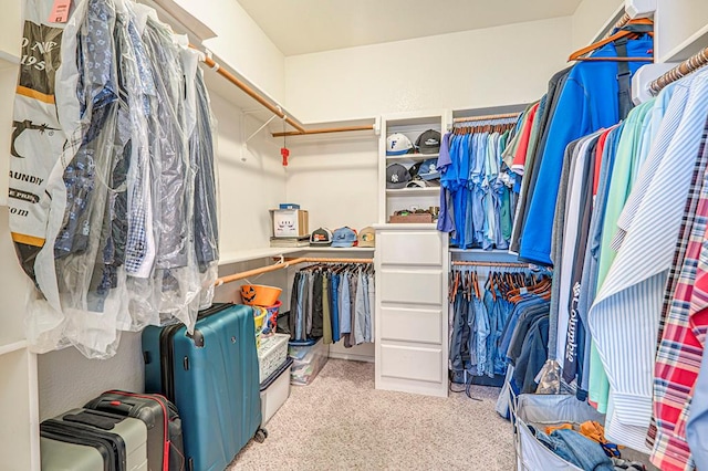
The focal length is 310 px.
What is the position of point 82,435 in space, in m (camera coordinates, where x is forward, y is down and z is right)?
(1.00, 0.65, -0.89)

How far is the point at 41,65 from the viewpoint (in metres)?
0.79

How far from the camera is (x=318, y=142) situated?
113 inches

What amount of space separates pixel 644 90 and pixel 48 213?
1.72 metres

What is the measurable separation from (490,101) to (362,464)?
2619mm

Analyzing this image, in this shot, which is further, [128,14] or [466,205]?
[466,205]

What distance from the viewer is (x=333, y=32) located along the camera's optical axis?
2479mm

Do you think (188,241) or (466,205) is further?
(466,205)

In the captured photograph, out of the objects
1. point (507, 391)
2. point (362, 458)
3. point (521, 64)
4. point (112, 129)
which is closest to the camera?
point (112, 129)

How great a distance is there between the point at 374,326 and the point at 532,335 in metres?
1.11

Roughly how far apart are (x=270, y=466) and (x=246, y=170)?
6.19 feet

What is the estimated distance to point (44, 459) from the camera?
895 millimetres

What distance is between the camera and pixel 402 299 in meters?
2.27

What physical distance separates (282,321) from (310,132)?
1.58 metres

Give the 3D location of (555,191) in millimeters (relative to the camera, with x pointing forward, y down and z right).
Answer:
(1100, -157, 724)

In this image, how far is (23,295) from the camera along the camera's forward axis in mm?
776

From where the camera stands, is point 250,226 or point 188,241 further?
point 250,226

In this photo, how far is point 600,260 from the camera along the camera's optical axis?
793 millimetres

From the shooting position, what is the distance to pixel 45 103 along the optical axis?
2.55 ft

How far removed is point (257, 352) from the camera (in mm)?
1759

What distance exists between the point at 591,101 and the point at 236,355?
6.19 ft

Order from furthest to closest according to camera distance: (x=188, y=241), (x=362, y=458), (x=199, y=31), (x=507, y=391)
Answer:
(x=507, y=391) → (x=362, y=458) → (x=199, y=31) → (x=188, y=241)

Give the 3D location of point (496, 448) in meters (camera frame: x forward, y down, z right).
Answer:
(1.69, 1.17, 0.78)
